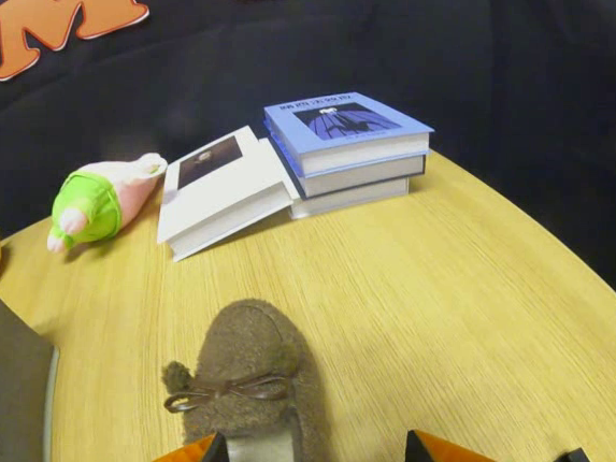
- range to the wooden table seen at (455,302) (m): 0.27
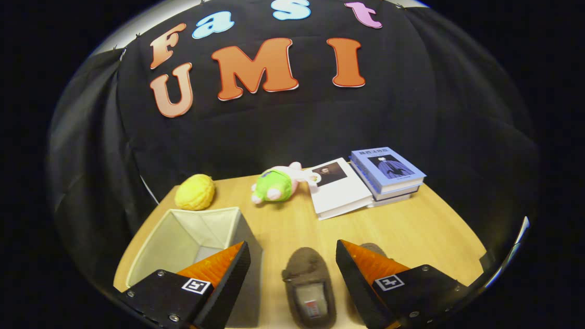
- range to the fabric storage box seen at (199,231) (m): 0.30
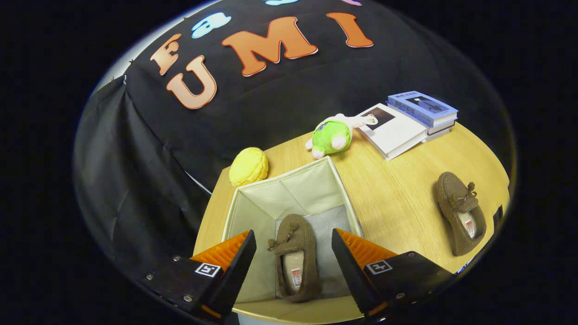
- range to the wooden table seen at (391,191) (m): 0.28
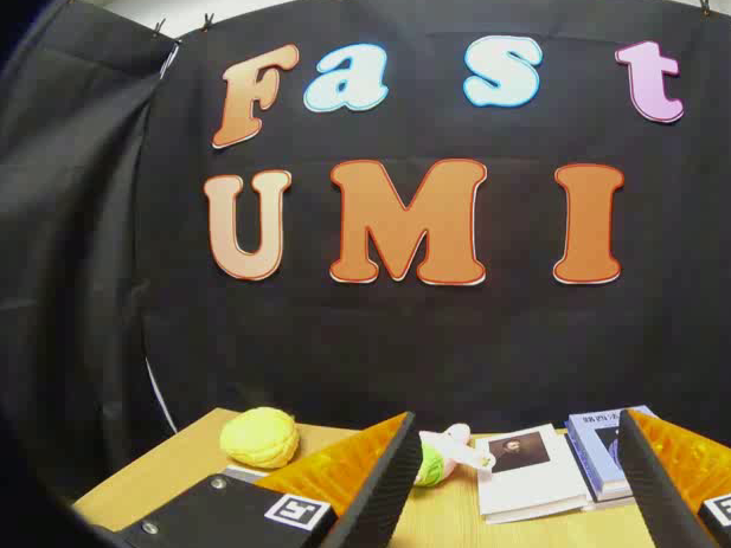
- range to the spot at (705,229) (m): 0.61
